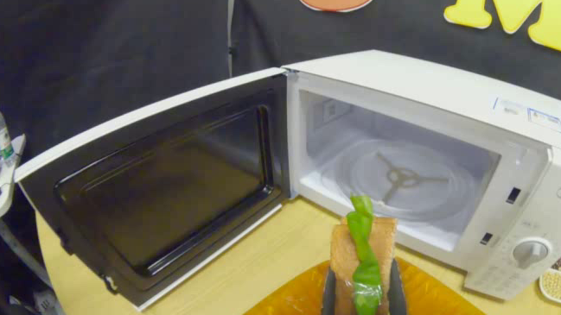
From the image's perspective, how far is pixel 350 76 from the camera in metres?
0.358

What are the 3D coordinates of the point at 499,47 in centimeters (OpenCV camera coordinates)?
(46.6, -28.7, 42.4)

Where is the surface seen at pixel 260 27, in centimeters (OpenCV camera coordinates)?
(-8.9, -48.2, 82.3)

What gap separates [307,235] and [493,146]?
12.19 inches

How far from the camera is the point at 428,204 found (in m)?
0.392

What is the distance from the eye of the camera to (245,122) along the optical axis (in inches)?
14.09

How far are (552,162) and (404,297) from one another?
20.5 centimetres

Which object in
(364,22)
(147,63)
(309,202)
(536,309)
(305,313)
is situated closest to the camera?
(305,313)

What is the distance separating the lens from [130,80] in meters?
0.848

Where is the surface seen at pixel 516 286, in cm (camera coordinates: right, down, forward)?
(27.6, 19.1, 21.1)

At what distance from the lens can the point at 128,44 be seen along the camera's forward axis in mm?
773

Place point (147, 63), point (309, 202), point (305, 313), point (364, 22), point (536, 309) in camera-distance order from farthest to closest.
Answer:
1. point (147, 63)
2. point (364, 22)
3. point (309, 202)
4. point (536, 309)
5. point (305, 313)

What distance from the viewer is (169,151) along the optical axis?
28.7 centimetres

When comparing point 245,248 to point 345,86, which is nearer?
point 345,86

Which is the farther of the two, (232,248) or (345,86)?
(232,248)

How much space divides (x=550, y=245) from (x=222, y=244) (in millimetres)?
424

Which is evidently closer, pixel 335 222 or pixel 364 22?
pixel 335 222

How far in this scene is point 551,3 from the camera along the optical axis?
0.914 ft

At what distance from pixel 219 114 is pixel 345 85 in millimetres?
159

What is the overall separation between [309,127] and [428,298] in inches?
14.47

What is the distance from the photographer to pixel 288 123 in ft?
1.347

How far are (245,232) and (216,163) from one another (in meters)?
0.146

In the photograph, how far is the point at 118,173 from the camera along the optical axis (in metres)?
0.241
